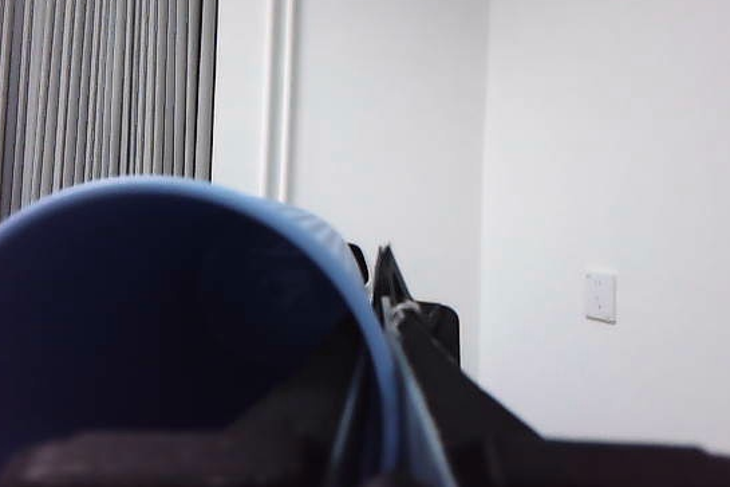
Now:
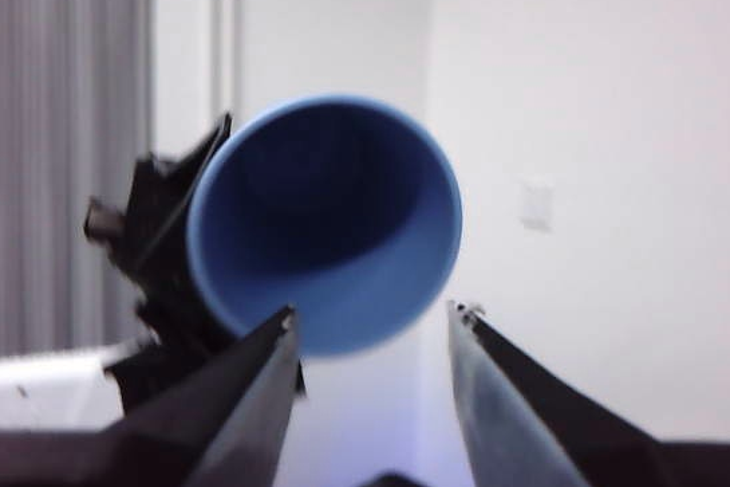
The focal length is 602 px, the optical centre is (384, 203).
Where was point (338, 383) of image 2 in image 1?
hidden
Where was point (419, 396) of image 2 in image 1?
out of view
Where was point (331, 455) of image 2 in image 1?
out of view
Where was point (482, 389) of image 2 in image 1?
on the gripper
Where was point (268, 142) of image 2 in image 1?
moved
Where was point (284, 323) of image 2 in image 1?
on the gripper
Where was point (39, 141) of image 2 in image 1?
hidden
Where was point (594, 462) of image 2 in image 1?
on the gripper
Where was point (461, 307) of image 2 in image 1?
on the gripper
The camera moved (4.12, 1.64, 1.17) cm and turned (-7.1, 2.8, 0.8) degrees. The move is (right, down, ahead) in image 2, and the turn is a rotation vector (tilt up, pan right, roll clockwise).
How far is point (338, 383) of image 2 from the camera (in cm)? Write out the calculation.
In image 1: hidden, so can't triangulate
Depth: about 148.8 cm
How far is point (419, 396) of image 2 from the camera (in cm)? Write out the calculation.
In image 1: out of view, so can't triangulate
Depth: about 157.2 cm
